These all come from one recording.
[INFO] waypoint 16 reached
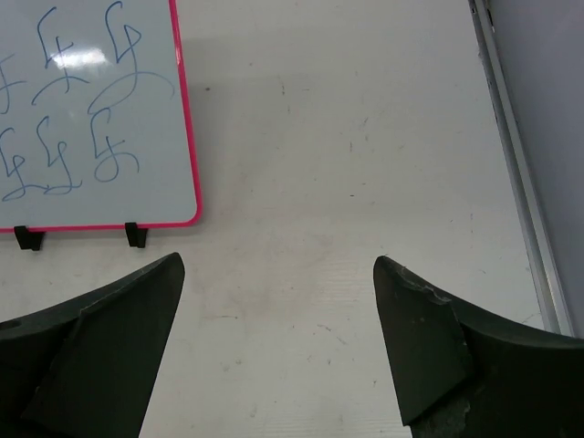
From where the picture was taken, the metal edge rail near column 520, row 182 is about 43.6 centimetres away.
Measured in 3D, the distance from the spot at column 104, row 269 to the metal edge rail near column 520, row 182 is 53.1 centimetres.
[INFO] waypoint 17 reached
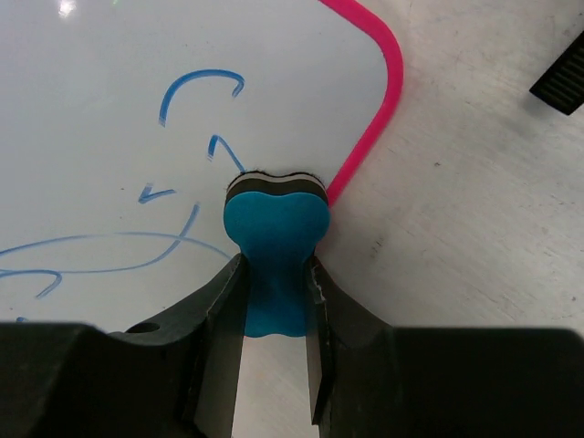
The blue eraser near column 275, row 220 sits 12.7 centimetres from the camera.
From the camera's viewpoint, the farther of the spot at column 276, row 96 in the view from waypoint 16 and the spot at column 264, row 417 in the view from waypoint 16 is the spot at column 276, row 96 in the view from waypoint 16.
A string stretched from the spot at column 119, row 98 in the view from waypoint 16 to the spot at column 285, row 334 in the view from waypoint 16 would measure 32.0 centimetres.
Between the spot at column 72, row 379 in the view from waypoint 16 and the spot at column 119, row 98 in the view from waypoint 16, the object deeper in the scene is the spot at column 119, row 98 in the view from waypoint 16.
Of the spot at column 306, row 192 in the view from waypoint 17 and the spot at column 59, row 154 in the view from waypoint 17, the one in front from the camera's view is the spot at column 306, row 192 in the view from waypoint 17.
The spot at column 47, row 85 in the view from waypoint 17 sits 24.2 centimetres from the camera.
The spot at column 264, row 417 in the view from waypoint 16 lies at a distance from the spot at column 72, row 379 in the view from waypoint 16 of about 34.8 centimetres.
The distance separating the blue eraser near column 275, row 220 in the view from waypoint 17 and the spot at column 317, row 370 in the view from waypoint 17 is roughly 5.9 centimetres.
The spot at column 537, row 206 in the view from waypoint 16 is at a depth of 42.7 centimetres.
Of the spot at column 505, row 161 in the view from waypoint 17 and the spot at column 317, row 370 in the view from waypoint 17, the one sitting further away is the spot at column 505, row 161 in the view from waypoint 17.
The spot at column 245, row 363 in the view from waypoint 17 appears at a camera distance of 20.3 centimetres.
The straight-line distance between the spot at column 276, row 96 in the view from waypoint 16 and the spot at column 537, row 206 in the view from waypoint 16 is 36.7 centimetres.
